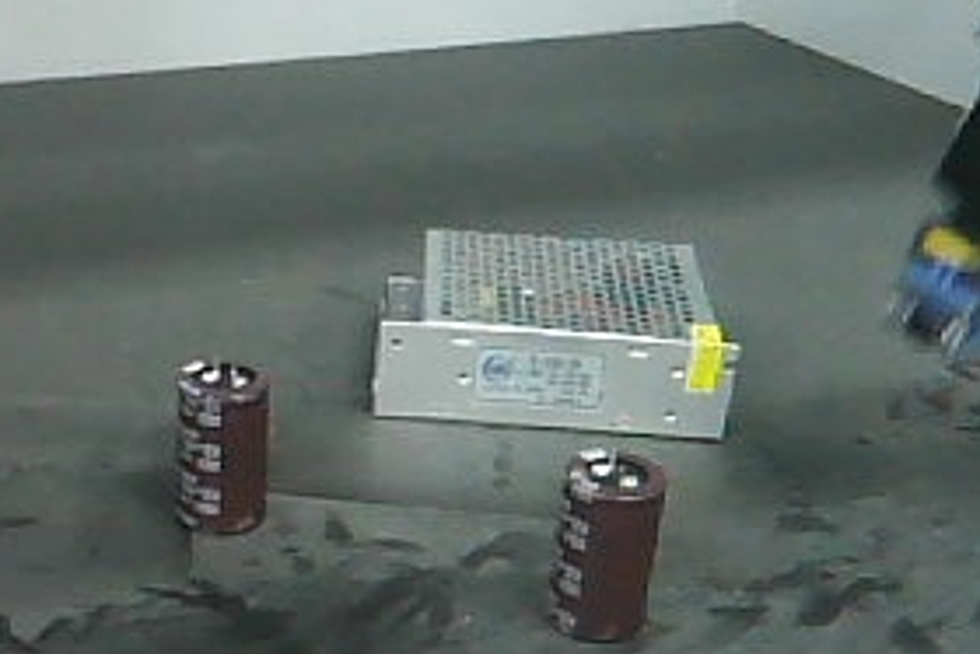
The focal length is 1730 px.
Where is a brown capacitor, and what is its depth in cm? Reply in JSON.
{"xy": [614, 487], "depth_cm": 49.7}
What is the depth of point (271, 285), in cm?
75.5
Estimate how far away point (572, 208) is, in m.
0.85
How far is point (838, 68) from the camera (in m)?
1.09
